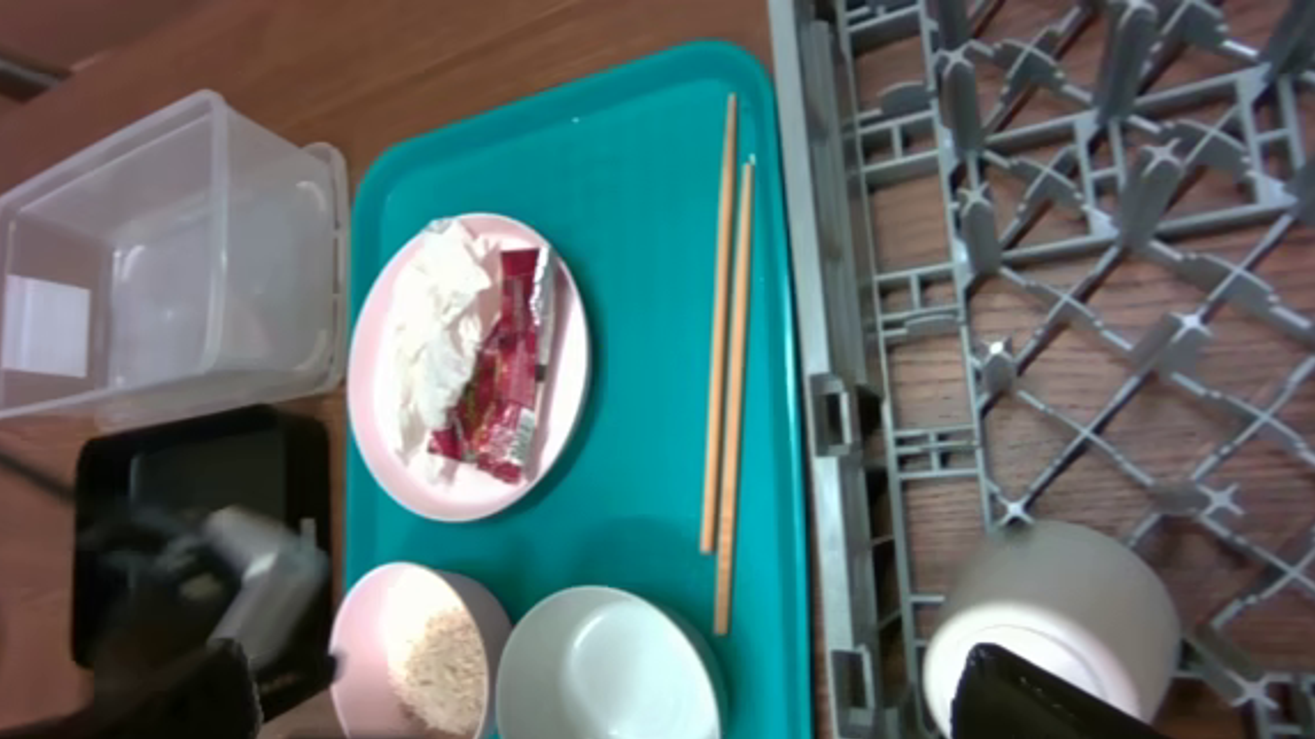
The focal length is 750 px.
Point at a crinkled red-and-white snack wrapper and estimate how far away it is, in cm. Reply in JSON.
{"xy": [499, 366], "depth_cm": 42.2}
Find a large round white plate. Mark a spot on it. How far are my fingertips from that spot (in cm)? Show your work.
Where the fingertips would meet: pixel (600, 683), depth ≈ 9.5 cm
Large round white plate: pixel (414, 469), depth ≈ 47.3 cm
Ahead = object depth − fingertip depth = 47.3 − 9.5 = 37.8 cm
Right of the fingertips ≈ -11.9 cm
Down from the fingertips ≈ 0.3 cm
Straight-line distance = √(ahead² + right² + down²) = √(37.8² + (-11.9)² + 0.3²) = 39.6 cm
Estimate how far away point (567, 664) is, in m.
0.401
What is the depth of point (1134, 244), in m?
0.289
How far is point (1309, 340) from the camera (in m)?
0.263
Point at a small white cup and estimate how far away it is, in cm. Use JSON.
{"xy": [1049, 625], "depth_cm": 20.5}
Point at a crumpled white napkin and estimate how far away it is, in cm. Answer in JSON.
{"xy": [425, 322], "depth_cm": 44.9}
